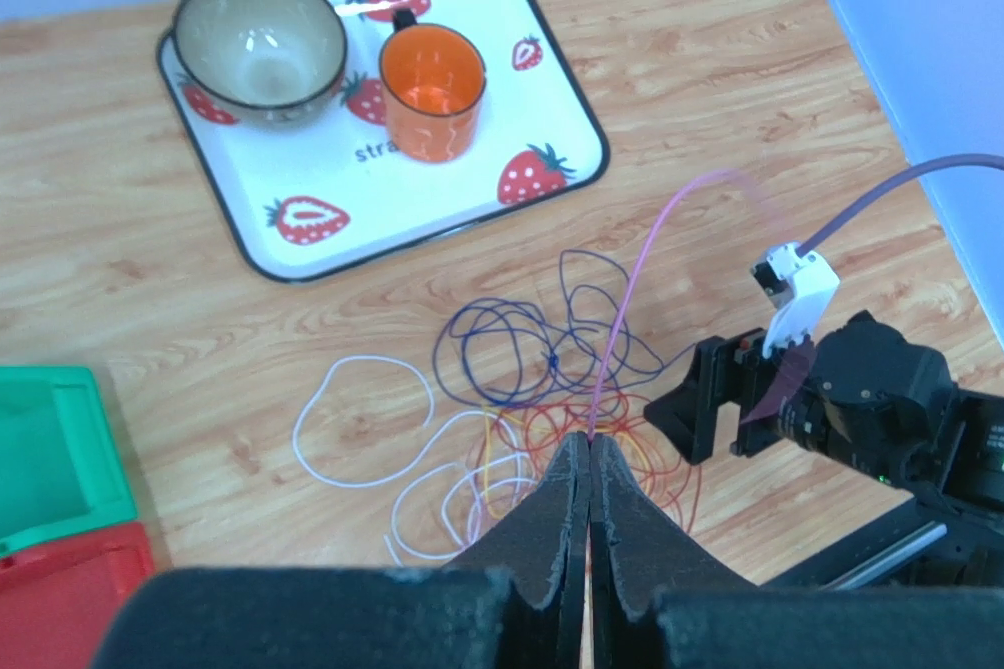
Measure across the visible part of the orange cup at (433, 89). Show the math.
Physical size ≈ 8.3 cm
Opposite edges: (381, 77), (480, 100)
Apparent size = √((480 − 381)² + (100 − 77)²) = 102 px
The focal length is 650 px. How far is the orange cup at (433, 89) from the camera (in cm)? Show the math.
Distance from the camera = focal length × physical size / apparent size = 650 × 8.3 / 102 = 52.9 cm
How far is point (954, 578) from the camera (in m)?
0.634
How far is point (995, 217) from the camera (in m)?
0.774
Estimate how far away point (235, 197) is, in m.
0.552
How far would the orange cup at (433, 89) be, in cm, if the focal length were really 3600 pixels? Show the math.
Distance from the camera = focal length × physical size / apparent size = 3600 × 8.3 / 102 = 292.9 cm
